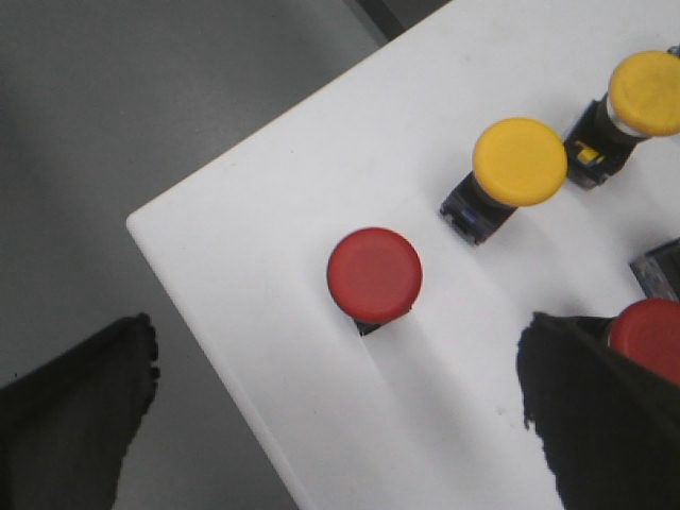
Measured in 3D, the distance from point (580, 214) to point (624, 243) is 3 cm.
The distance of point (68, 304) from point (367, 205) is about 94 cm.
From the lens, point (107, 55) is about 115 cm away.
